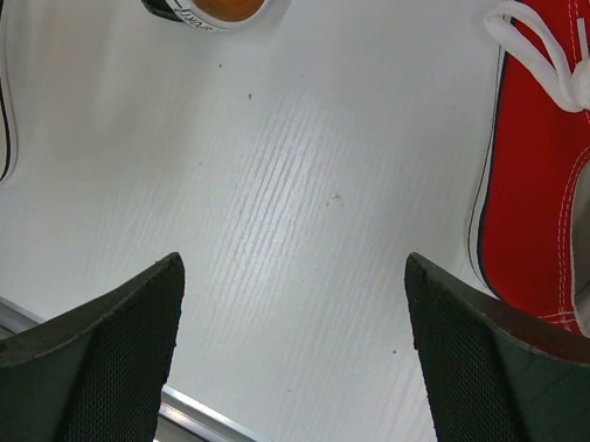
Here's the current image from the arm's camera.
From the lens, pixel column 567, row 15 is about 202 mm away.
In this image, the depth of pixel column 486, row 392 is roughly 86 mm.
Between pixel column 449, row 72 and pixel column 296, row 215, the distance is 120 mm.
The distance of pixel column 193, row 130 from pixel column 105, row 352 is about 222 mm.
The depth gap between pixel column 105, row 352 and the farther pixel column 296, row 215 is 190 mm.
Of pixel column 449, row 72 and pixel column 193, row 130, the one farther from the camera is pixel column 193, row 130.
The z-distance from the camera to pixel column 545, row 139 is 204 mm.
